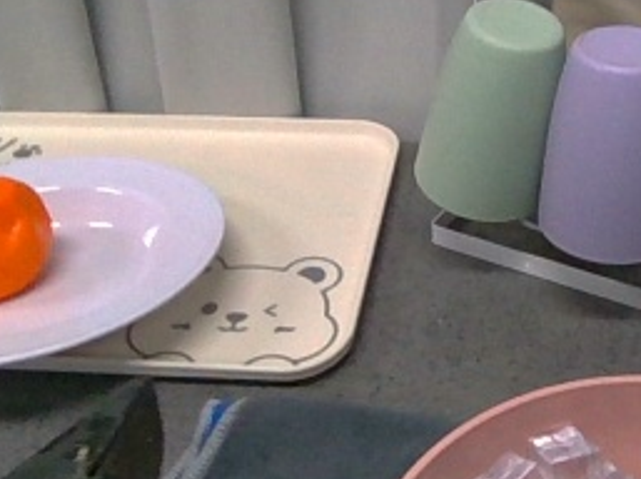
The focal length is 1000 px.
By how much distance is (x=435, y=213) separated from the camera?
2.166 feet

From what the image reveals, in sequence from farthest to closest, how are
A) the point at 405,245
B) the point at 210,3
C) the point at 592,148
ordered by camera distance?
1. the point at 210,3
2. the point at 405,245
3. the point at 592,148

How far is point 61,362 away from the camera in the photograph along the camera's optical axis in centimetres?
55.9

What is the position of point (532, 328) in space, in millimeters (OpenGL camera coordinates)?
(120, -50, -553)

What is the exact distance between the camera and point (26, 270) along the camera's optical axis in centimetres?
59.0

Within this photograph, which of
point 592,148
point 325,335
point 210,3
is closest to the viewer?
point 592,148

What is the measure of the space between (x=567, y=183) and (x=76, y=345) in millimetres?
260

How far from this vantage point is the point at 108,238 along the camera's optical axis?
2.143ft

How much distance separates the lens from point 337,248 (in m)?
0.628

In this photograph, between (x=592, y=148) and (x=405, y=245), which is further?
(x=405, y=245)

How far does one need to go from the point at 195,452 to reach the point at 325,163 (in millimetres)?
288

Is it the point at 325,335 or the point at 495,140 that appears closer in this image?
the point at 495,140

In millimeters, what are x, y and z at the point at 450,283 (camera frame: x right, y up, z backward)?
(79, -26, -595)

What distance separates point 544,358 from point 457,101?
14.7 centimetres

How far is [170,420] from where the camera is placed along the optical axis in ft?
1.717

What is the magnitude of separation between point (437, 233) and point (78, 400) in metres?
0.229

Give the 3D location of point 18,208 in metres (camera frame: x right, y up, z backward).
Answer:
(-0.166, 0.018, -0.585)

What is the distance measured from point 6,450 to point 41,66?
33.6cm

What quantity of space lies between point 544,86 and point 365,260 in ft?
0.546

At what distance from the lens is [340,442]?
1.541 feet

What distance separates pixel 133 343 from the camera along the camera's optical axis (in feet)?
1.878

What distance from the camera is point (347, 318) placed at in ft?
1.856
